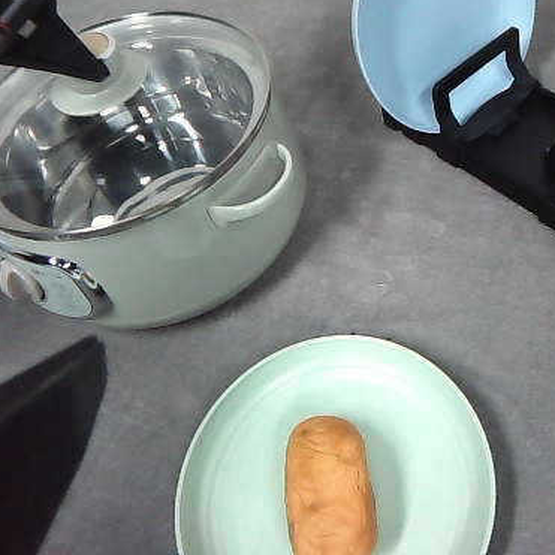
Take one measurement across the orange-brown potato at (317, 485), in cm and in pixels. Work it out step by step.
Real span ≈ 5.1 cm
Endpoints: (284, 485), (371, 485)
Apparent span = 371 − 284 = 87 px
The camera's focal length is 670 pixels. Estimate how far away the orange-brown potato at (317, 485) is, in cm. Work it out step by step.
Depth = focal length × real span ÷ apparent span = 670 × 5.1 ÷ 87 = 39.3 cm
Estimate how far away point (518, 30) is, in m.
0.603
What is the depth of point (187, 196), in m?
0.452
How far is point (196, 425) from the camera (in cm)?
48.8
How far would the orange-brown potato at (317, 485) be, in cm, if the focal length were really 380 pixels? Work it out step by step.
Depth = focal length × real span ÷ apparent span = 380 × 5.1 ÷ 87 = 22.3 cm
